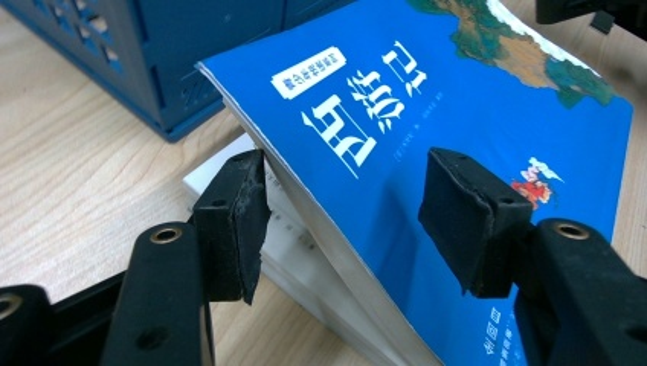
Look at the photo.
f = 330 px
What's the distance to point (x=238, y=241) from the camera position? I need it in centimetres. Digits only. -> 7.6
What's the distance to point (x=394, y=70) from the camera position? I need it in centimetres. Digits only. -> 16.9
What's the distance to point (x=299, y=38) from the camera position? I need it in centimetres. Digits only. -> 14.1
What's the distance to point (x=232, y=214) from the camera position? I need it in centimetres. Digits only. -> 7.4
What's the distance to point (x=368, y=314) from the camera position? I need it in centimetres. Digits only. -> 12.8
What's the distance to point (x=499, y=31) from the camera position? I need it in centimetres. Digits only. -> 22.7
